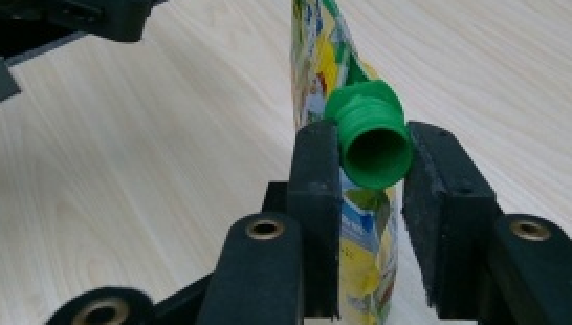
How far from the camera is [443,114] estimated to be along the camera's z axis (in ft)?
1.090

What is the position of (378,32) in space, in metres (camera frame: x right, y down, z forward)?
(0.081, -0.114, 0.386)

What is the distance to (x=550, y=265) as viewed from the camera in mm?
60

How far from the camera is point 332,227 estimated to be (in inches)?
3.00

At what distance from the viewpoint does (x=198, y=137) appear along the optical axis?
1.116 ft

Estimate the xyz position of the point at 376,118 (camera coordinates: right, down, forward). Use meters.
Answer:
(0.019, -0.009, 0.092)

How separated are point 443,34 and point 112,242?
0.303m

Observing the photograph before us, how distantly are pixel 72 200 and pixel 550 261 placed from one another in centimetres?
31.4

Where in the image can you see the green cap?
(367, 131)

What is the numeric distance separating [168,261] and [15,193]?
12.3 cm

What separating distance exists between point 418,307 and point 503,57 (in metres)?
0.224

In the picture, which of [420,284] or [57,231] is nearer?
[420,284]

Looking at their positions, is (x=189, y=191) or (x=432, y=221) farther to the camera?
(x=189, y=191)

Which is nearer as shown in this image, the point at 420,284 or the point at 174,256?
the point at 420,284

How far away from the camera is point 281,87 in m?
0.360

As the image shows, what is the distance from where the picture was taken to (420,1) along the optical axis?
0.406 meters

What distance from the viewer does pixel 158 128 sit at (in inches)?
13.68

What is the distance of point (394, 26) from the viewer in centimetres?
38.9
